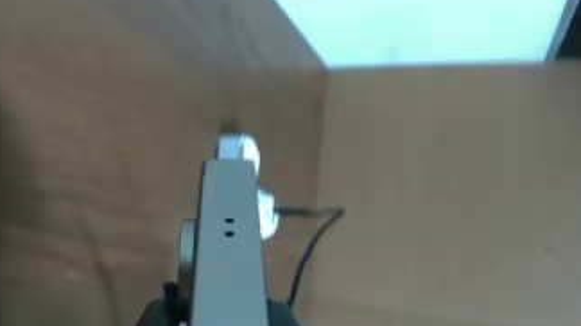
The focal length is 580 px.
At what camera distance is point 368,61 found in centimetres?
102.2

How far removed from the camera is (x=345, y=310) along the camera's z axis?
0.988 metres

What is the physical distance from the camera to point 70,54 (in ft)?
1.235

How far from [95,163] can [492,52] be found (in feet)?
2.346

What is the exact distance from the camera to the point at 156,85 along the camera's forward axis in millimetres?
493

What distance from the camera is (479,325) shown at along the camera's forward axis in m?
0.923

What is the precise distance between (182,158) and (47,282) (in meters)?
0.203

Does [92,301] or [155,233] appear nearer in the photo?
[92,301]

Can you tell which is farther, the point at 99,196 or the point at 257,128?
the point at 257,128

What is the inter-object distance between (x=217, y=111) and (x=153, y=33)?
0.509 ft

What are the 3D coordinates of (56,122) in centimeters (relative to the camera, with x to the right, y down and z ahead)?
(-15.3, -2.6, 36.7)

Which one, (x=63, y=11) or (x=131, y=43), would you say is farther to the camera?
(x=131, y=43)

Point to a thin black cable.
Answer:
(309, 248)

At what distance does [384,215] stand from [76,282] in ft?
2.174

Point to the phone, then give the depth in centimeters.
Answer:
(230, 303), 7.3 centimeters

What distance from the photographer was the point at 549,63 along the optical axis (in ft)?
3.090

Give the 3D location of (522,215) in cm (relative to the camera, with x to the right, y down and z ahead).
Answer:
(34.7, 7.8, 92.3)

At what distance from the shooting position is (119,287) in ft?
1.478

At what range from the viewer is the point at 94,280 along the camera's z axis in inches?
16.44
